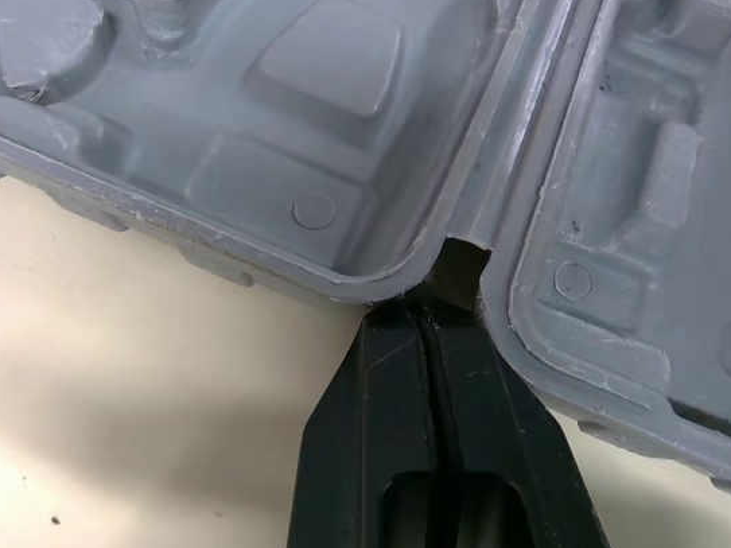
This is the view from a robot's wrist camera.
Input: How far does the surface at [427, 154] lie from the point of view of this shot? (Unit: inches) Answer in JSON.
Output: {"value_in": 4}
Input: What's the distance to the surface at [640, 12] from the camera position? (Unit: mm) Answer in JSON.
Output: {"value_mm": 117}
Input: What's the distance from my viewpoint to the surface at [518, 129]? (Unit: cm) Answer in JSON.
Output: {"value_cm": 9}
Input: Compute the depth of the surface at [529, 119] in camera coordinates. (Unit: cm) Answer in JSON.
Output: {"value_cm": 10}
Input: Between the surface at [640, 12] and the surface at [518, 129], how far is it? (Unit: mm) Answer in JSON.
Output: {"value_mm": 52}
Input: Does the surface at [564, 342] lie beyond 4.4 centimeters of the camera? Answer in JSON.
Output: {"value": true}
